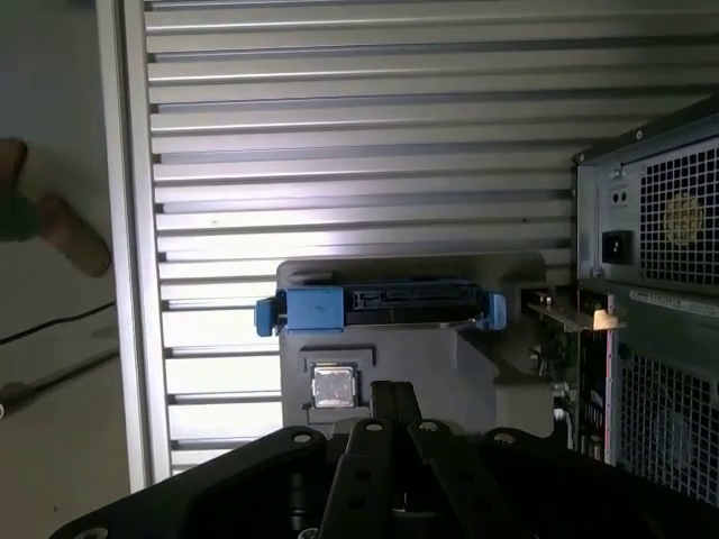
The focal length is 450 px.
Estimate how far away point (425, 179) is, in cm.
35.7
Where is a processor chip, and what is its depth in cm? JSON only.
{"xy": [333, 381], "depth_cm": 34.8}
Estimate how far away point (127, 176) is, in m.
0.357
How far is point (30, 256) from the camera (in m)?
1.165
